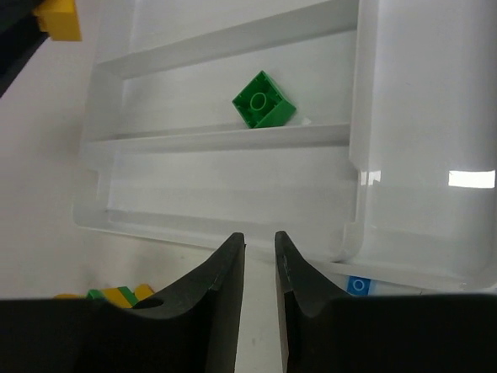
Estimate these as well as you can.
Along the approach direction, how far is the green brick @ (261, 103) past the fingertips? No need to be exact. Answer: ~0.12m
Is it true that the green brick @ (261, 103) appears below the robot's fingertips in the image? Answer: no
